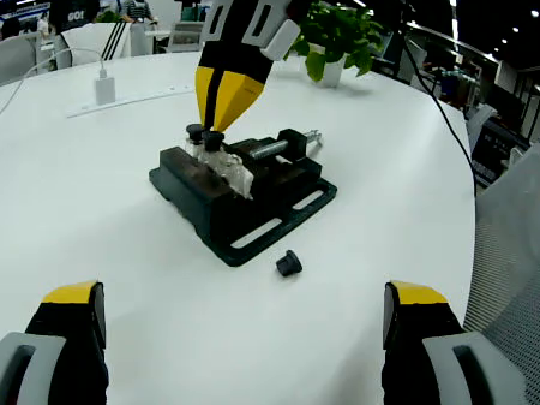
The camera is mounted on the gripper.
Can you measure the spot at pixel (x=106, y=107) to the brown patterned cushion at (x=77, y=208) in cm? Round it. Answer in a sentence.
The camera can't see the brown patterned cushion from here.
Tell me the distance from the viewpoint to the spot at pixel (x=352, y=133). Give it in cm. Round it. Tell me briefly.
Depth: 44 centimeters.
I'm trying to figure out if the spot at pixel (x=45, y=195) or the spot at pixel (x=126, y=156) is closer to the camera. Which? Tell me briefly.
Should be the spot at pixel (x=45, y=195).
Which one's nearer, the stopper at (x=289, y=264) or the spot at pixel (x=328, y=197)? Answer in a sentence.
Pretty sure it's the stopper at (x=289, y=264).
